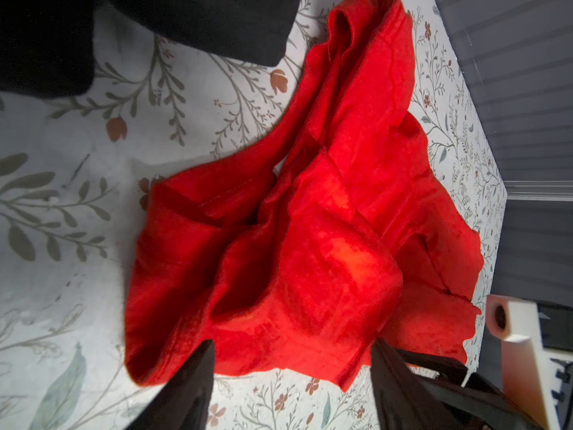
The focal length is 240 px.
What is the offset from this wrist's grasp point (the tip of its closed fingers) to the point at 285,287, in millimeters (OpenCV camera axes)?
(-2, -11, 49)

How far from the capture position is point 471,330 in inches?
18.49

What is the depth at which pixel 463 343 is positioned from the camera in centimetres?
51.3

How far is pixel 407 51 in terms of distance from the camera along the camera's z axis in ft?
0.581

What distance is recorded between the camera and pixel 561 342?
0.562ft

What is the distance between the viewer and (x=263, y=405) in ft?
0.592

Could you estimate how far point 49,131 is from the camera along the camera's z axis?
3.92 inches

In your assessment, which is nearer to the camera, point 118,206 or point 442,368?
point 118,206

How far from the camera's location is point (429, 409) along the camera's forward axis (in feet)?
0.201

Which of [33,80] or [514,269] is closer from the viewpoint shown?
[33,80]

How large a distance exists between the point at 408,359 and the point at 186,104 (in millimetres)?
269

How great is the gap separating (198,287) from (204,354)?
0.154 ft

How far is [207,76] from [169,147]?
0.144 ft

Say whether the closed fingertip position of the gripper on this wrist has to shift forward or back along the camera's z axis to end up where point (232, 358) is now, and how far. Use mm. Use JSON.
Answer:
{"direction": "forward", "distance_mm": 45}

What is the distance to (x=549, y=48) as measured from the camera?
34.6 cm

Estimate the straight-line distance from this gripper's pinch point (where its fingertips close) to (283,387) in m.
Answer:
0.125

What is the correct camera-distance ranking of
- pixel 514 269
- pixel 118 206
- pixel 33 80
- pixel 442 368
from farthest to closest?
pixel 514 269
pixel 442 368
pixel 118 206
pixel 33 80

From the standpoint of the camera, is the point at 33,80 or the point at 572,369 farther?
the point at 572,369

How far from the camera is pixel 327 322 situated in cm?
17.2

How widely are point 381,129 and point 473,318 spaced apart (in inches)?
17.86

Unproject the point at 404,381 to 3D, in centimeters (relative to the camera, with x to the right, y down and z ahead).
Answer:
(3.5, 4.6, 7.0)

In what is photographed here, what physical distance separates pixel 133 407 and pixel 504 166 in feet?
2.826

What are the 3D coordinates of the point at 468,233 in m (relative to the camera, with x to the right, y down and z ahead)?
(0.302, 0.028, 0.391)

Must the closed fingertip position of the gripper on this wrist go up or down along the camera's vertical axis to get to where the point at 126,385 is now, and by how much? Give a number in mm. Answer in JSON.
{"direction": "down", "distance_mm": 30}

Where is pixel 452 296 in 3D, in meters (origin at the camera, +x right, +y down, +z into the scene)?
(0.279, 0.128, 0.397)

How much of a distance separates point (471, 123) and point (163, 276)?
531mm

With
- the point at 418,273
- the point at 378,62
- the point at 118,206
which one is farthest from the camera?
the point at 418,273
